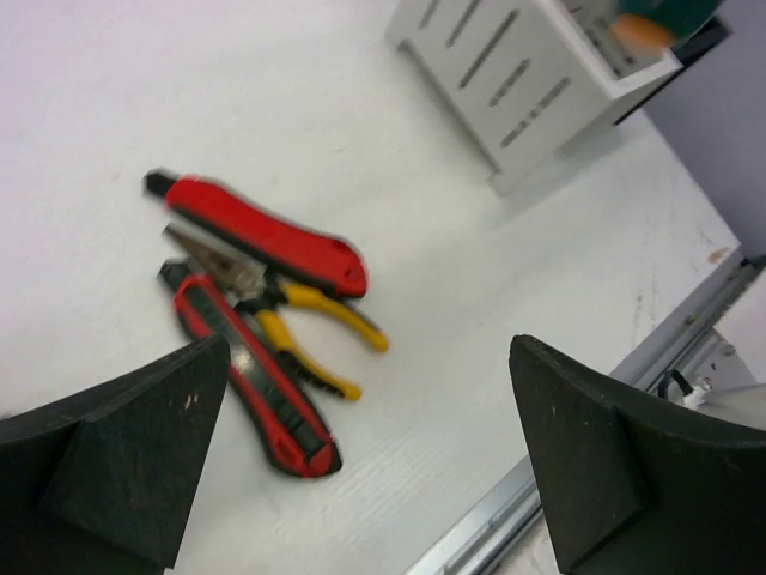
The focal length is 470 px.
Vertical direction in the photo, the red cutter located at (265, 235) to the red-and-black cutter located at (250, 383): down.
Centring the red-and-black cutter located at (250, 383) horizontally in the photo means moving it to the right.
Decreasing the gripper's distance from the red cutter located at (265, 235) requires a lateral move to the left.
